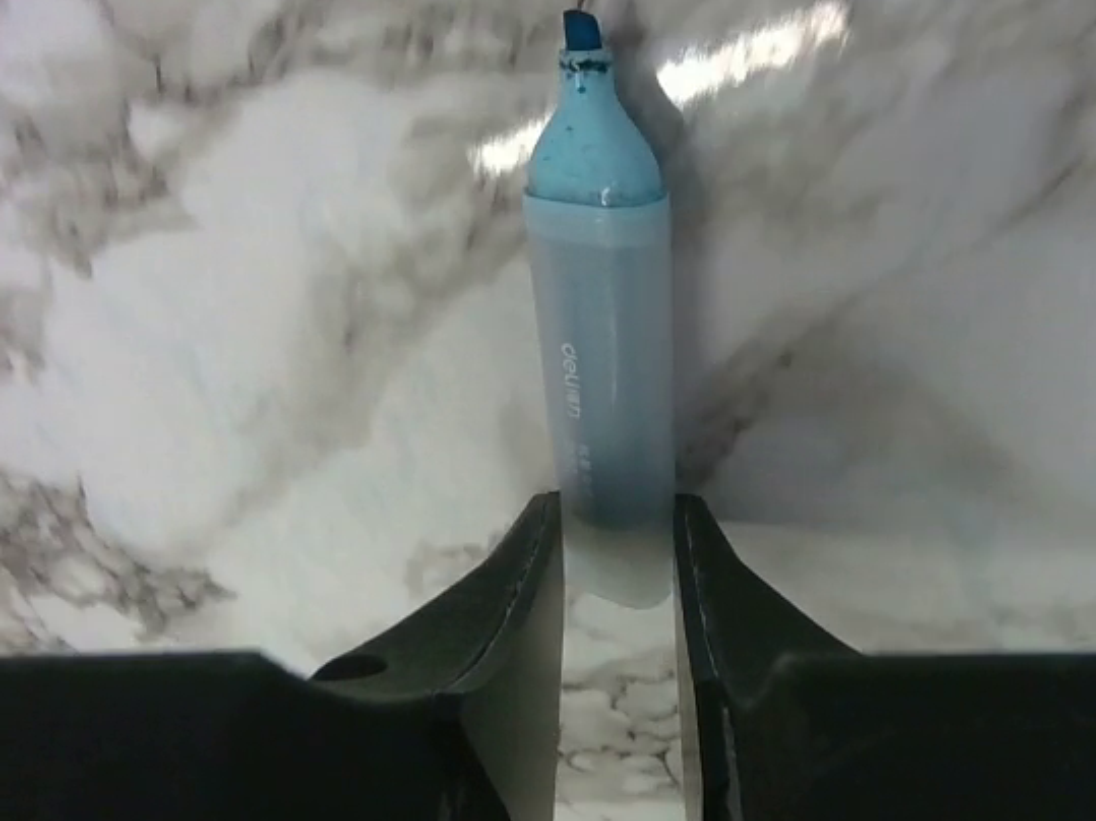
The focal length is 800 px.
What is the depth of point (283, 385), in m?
0.181
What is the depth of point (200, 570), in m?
0.236
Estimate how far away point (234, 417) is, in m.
0.194
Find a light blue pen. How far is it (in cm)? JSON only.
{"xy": [594, 196], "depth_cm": 10.9}
